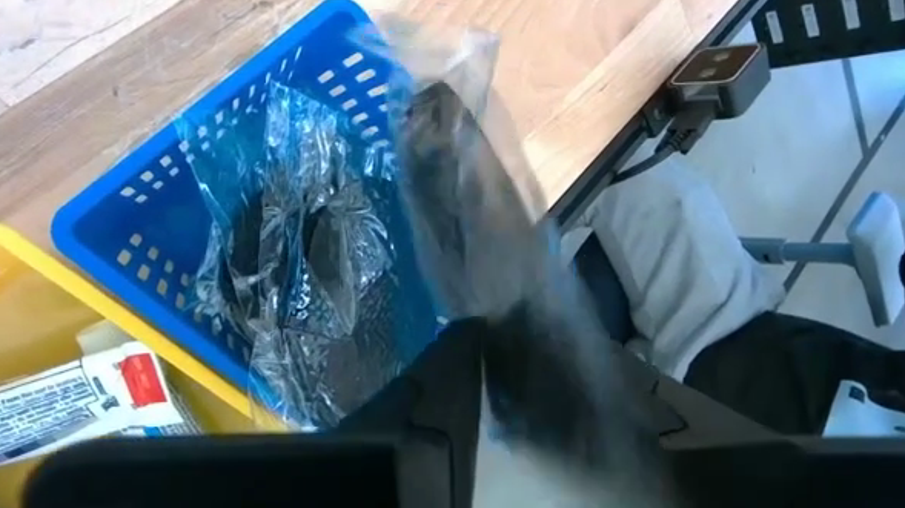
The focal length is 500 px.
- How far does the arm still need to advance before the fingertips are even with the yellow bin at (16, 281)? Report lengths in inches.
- 2.2 inches.
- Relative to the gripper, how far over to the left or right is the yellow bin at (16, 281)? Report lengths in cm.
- Left by 16.5 centimetres.
